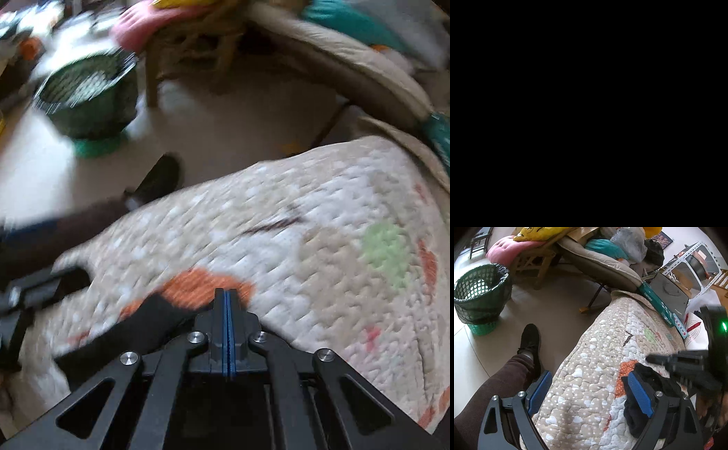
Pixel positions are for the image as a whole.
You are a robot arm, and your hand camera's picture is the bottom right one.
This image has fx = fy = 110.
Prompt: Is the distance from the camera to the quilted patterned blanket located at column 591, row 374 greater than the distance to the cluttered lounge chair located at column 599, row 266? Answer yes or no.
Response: No

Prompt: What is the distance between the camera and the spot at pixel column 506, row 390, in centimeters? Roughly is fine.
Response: 14 cm

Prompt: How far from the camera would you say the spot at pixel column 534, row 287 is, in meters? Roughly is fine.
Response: 0.59 m

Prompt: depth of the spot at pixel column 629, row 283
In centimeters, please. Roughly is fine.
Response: 46 cm

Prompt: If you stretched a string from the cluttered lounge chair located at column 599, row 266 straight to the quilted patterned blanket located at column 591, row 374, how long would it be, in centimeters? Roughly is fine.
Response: 49 cm

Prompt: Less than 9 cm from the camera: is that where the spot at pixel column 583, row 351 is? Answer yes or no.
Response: No

